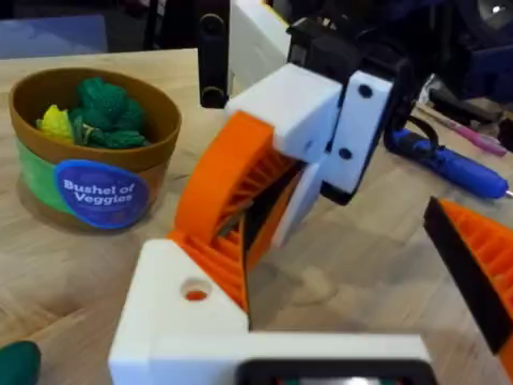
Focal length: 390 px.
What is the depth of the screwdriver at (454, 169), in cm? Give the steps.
Real size ≈ 4.2 cm
Opposite edges: (449, 180), (461, 156)
Apparent size = √((461 − 449)² + (180 − 156)²) = 27 px
Distance from the camera = focal length × real size ÷ apparent size = 390 × 4.2 ÷ 27 = 60.7 cm
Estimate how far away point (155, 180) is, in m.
0.342
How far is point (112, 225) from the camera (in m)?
0.345
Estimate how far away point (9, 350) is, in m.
0.232
